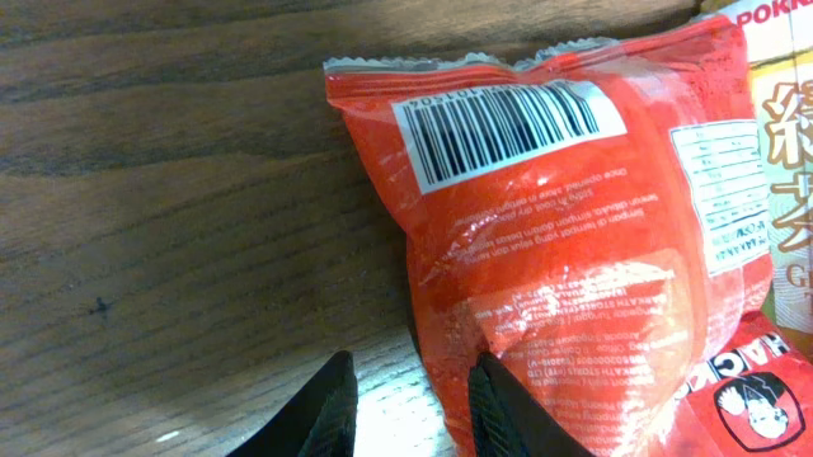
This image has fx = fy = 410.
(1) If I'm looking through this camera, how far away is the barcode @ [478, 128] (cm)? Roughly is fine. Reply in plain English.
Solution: The distance from the camera to the barcode @ [478, 128] comes out to 8 cm.
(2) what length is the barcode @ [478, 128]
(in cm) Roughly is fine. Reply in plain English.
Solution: The longest visible dimension of the barcode @ [478, 128] is 4 cm.
